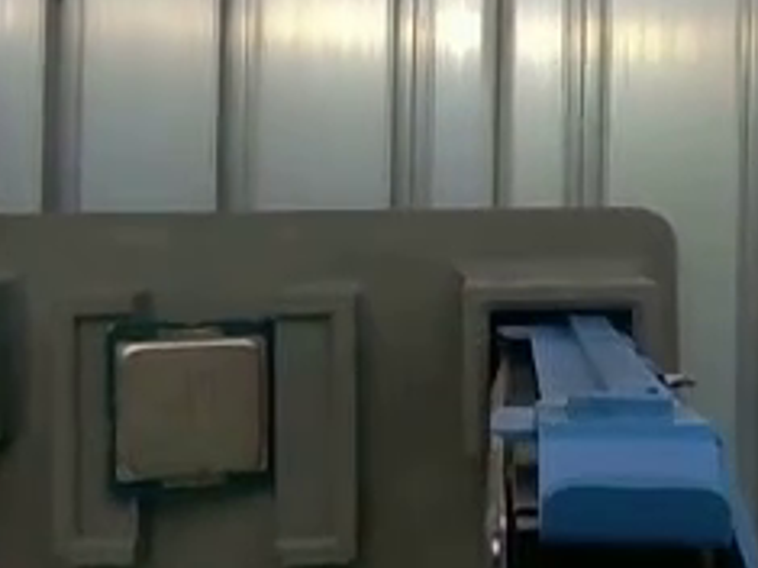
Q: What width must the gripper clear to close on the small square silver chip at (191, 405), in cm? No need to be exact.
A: 3 centimeters
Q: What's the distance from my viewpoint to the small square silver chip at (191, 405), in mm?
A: 275 millimeters
